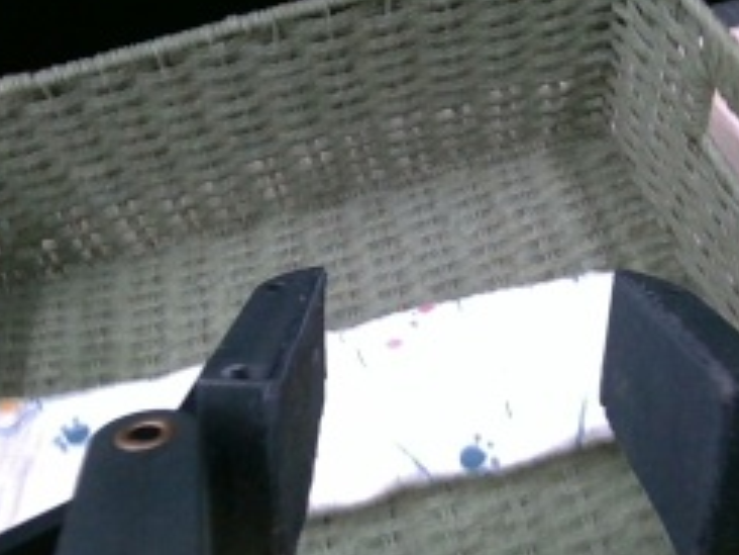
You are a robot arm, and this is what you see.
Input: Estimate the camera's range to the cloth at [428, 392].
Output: Around 10.5 inches.
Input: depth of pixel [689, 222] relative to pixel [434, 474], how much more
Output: by 1.5 inches
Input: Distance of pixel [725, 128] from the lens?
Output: Depth: 11.2 inches.
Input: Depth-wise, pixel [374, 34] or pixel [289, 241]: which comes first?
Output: Pixel [374, 34] is closer.
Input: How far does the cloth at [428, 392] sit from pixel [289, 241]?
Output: approx 5.4 inches
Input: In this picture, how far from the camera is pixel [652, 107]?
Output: Around 11.8 inches.
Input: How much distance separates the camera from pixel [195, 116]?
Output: 12.6 inches or so.
